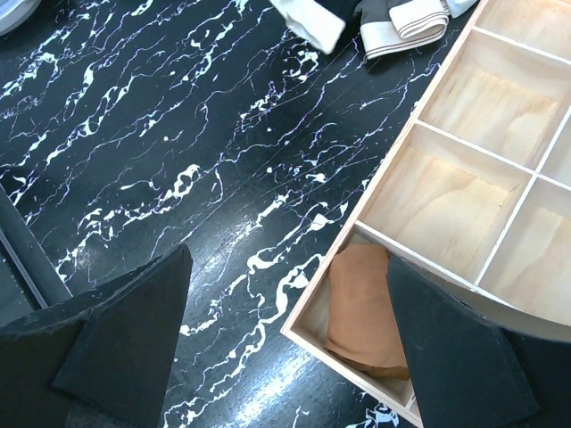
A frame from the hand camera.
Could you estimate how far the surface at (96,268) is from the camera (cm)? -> 38.9
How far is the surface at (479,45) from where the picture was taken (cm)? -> 33.9
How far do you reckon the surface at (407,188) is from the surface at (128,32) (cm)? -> 41.7
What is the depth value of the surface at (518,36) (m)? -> 0.367
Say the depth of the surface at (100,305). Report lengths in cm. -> 9.0
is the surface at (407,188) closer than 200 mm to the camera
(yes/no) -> no
